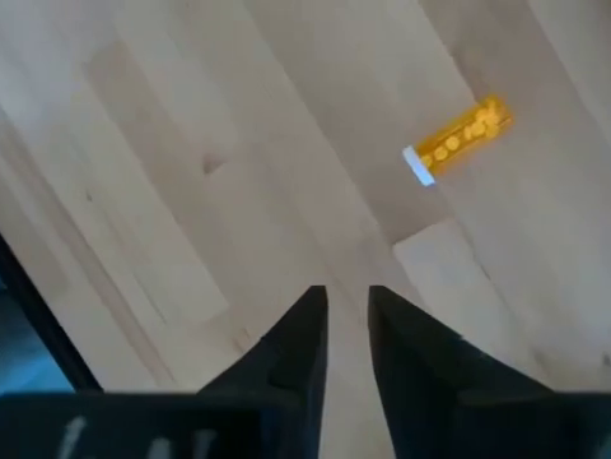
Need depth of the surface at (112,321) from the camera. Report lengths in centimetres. Approximately 38.9 cm.
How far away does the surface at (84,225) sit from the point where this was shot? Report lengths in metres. Approximately 0.374 m.
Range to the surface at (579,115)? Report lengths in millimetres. Approximately 230 mm.
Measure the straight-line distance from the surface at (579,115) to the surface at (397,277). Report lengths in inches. Approximately 5.7 in.
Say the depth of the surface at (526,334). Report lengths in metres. Approximately 0.267 m.
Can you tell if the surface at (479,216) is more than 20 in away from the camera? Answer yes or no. No.
